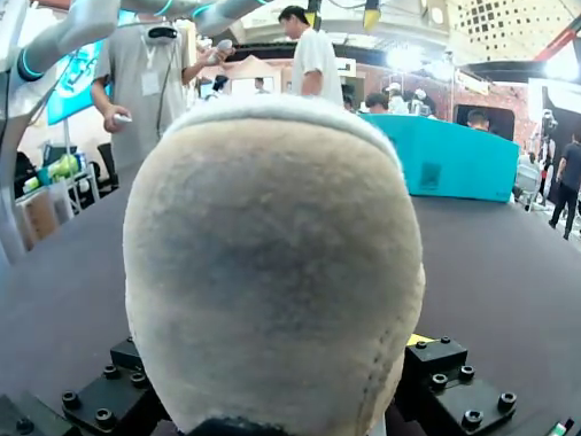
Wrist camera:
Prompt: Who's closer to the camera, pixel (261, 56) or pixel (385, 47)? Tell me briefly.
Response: Pixel (385, 47), it seems.

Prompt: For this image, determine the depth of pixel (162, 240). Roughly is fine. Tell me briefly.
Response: Depth: 43mm.

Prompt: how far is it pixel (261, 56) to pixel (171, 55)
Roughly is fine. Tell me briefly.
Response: Approximately 6186mm.

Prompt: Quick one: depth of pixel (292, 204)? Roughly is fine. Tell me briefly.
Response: Estimated at 43mm.

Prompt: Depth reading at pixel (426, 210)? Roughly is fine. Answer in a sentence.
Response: It's 323mm away.

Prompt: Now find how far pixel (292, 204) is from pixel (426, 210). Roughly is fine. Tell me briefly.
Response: Around 346mm.

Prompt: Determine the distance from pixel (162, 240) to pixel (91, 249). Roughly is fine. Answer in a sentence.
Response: That's roughly 294mm.

